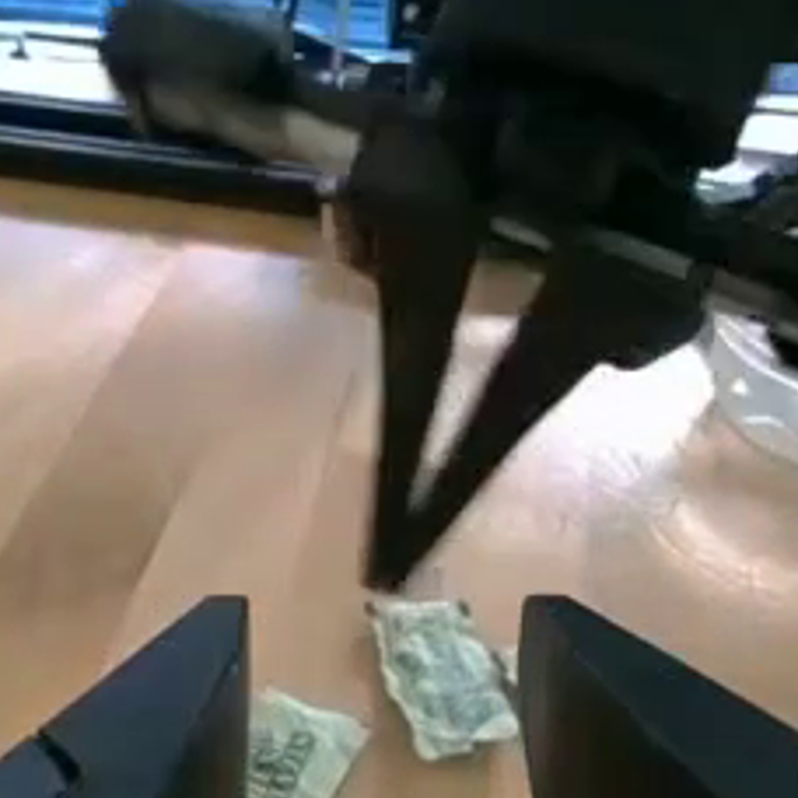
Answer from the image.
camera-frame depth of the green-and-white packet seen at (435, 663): 13.0 inches
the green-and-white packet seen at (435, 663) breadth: 1.3 inches
